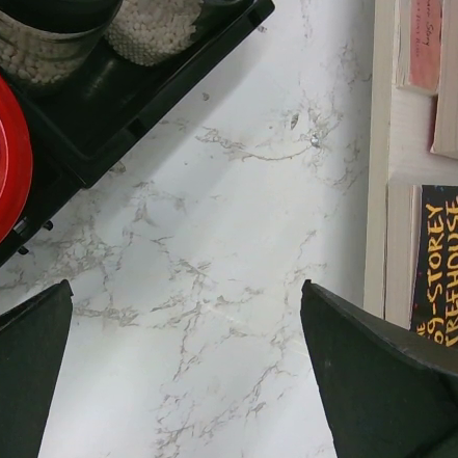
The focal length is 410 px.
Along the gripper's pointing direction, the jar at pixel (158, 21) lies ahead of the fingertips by 14.0 cm.
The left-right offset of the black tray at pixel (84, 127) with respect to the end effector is 6.1 cm left.
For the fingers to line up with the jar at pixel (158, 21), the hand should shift 1.4 cm left.
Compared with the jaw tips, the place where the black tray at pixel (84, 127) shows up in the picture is higher.
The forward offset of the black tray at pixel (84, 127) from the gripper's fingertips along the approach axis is 12.8 cm.
